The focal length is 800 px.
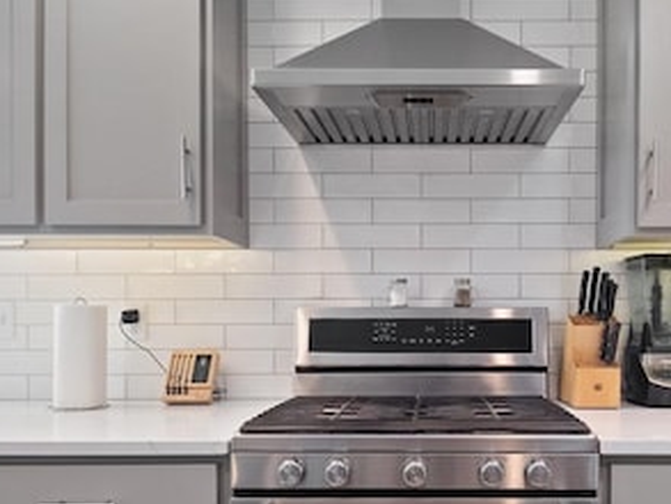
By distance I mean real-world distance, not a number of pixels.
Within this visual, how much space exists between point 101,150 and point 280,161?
1.84 ft

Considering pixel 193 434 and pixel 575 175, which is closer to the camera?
pixel 193 434

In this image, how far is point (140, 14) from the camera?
2.26m

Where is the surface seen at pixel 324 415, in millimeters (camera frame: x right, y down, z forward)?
(-26, 400, 1918)

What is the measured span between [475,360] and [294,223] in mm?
720

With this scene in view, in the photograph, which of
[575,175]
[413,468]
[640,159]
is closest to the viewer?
[413,468]

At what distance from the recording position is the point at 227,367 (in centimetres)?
253

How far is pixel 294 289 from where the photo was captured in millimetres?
2542

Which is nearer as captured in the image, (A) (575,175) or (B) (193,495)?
(B) (193,495)

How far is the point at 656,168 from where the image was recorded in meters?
2.07

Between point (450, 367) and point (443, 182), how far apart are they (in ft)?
1.94

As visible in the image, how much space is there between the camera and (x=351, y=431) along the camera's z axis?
1729 mm

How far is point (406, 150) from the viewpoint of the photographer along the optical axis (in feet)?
8.29

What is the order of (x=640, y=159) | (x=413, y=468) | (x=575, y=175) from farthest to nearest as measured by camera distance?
(x=575, y=175), (x=640, y=159), (x=413, y=468)

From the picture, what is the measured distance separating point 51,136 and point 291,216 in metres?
0.72

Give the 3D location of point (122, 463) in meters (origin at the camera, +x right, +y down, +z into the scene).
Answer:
(-0.47, 0.48, 1.79)

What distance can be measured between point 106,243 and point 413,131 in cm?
98

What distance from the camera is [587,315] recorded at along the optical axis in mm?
2294

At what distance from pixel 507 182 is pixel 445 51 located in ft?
1.75

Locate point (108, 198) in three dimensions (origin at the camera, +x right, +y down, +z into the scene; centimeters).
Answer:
(-60, -13, 223)

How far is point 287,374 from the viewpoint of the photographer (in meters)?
2.52

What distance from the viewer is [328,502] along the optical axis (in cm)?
169
